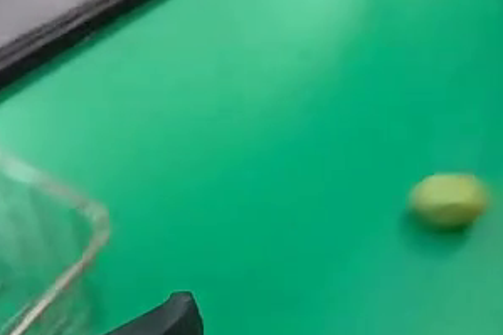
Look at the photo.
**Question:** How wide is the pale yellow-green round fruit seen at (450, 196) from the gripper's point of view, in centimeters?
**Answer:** That'd be about 4.3 centimeters.

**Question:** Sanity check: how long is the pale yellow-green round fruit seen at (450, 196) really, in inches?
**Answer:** Looks like 2.4 inches.

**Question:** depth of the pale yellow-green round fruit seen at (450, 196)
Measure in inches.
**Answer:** Looks like 16.8 inches.

